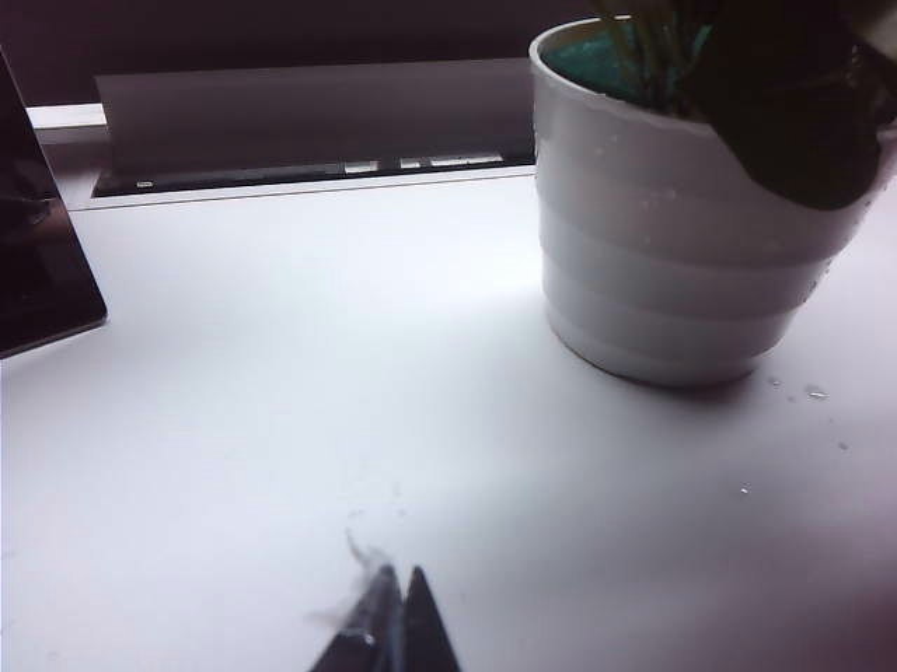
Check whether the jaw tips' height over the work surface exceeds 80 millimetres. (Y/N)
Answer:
Y
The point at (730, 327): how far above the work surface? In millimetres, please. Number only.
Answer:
43
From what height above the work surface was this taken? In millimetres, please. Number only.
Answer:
203
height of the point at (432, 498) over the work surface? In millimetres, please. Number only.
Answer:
0
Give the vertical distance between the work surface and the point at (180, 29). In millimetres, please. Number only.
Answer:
81
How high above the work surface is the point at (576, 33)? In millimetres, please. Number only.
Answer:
136
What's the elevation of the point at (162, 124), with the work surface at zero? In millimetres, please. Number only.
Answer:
21
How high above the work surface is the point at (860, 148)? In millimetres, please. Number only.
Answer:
145
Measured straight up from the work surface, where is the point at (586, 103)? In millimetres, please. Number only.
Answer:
128
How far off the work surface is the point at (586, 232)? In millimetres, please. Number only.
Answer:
76
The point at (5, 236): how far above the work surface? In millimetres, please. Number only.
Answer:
54
